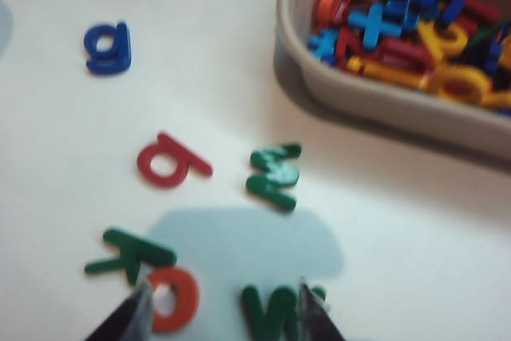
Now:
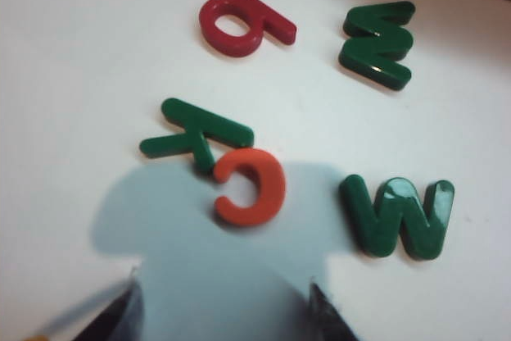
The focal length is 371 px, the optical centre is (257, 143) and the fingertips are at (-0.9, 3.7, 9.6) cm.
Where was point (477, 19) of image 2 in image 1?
[351, 153]
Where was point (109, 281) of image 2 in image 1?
out of view
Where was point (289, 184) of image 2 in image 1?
[202, 293]
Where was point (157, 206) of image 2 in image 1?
[97, 317]
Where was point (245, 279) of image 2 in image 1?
out of view
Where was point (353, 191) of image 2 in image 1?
[249, 299]
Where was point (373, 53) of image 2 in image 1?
[269, 185]
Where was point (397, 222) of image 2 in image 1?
[282, 324]
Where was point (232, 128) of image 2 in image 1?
[159, 251]
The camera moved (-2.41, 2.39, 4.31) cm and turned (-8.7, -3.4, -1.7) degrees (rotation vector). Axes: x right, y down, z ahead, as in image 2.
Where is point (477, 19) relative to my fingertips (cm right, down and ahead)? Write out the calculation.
Match in image 1: (351, 153)
Lens distortion: small
Corrected for the turn = (351, 153) rotated by (8.7, 3.4, 1.7) degrees = (376, 99)
Disparity in x = 376 - 477 = -101 px
Pixels from centre = 376 - 257 = 119 px
Depth = (focal length * move right - pixels from centre * move ahead) / disparity = (371 * (-2.41) - 119 * 4.31) / (-101) = (-894.11 - 512.89) / (-101) = -1407 / (-101) = 13.9 cm
Right of the camera = (x - centre x) * depth / focal length = (477 - 257) * 13.9 / 371 = 8.2 cm
Down from the camera = (y - centre y) * depth / focal length = (19 - 143) * 13.9 / 371 = -4.6 cm
From the fingertips = (right, down, depth) - fingertips = (8.2, -4.6, 13.9) - (-0.9, 3.7, 9.6) = (9.1, -8.3, 4.3) cm
Between the fingers? no
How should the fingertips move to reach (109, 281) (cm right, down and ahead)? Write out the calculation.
Match in image 1: out of view, so can't triangulate
Depth ≈ 10.7 cm
Right of the camera = (x - centre x) * depth / focal length = (109 - 257) * 10.7 / 371 = -4.3 cm
Down from the camera = (y - centre y) * depth / focal length = (281 - 143) * 10.7 / 371 = 4.0 cm
From the fingertips = (right, down, depth) - fingertips = (-4.3, 4.0, 10.7) - (-0.9, 3.7, 9.6) = (-3.4, 0.3, 1.1) cm
Between the fingers? maybe
